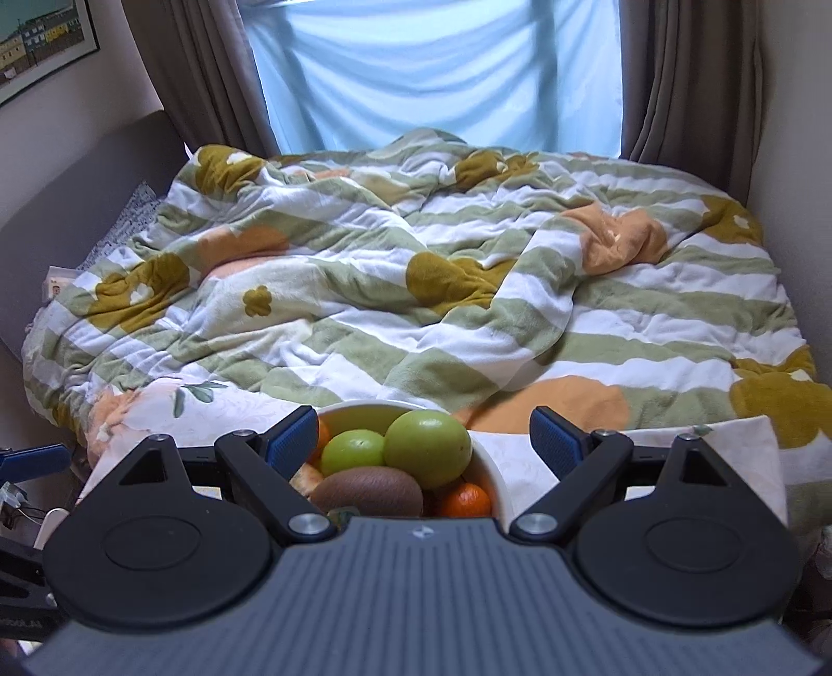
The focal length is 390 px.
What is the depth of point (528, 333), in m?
0.513
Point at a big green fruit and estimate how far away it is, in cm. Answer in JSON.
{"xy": [429, 444], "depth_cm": 21.6}
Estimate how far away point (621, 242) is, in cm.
65.0
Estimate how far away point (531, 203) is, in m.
0.792
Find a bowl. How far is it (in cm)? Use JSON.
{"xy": [362, 414], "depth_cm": 28.1}
